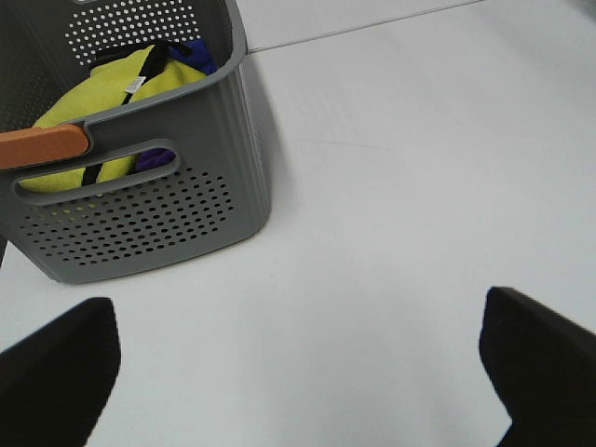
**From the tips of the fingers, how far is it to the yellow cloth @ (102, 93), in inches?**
Right now, the yellow cloth @ (102, 93) is 16.5 inches from the gripper tips.

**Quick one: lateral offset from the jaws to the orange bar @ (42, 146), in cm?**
Lining my fingers up with the orange bar @ (42, 146) takes a sideways move of 15.6 centimeters left.

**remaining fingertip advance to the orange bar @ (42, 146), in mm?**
Measured along the approach axis, the fingertips are short of the orange bar @ (42, 146) by 184 millimeters.

